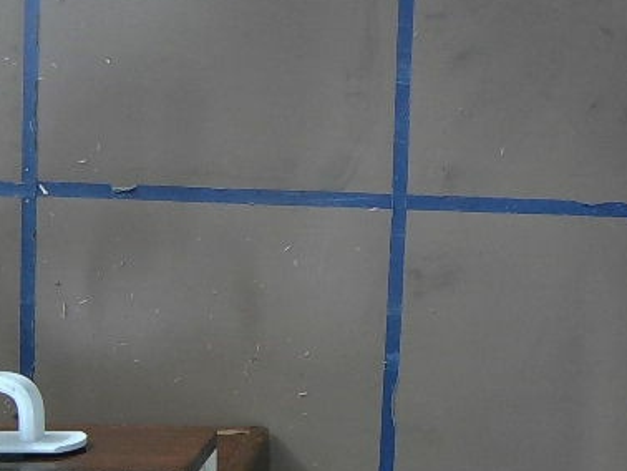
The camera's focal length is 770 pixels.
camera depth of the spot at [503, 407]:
19.8 inches.
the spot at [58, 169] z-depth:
20.6 inches.
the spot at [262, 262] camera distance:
20.2 inches.
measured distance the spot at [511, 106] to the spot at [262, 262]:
7.6 inches.
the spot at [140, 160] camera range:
20.4 inches.
